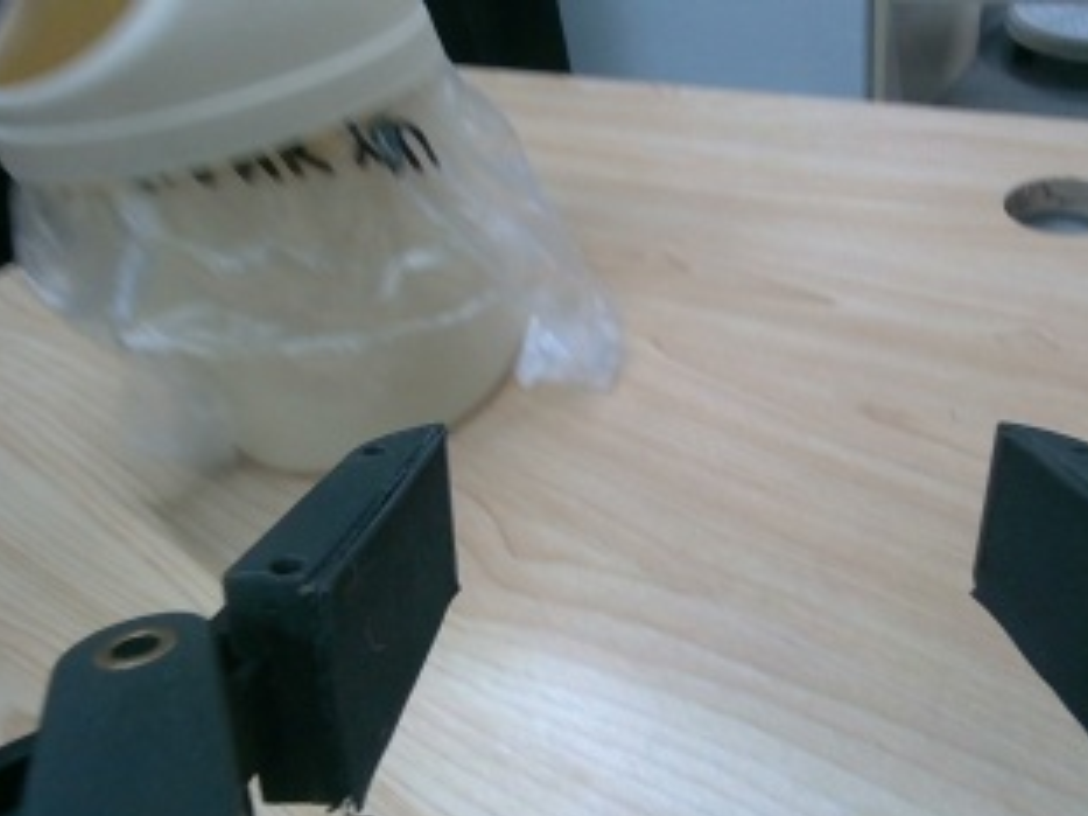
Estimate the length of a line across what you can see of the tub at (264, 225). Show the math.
Real size ≈ 15.8 cm
Edge pixels: (28, 275), (511, 133)
Apparent size = √((511 − 28)² + (275 − 133)²) = 503 px
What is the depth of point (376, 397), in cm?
25.3
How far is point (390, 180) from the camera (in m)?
0.227
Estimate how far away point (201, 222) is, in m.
0.206
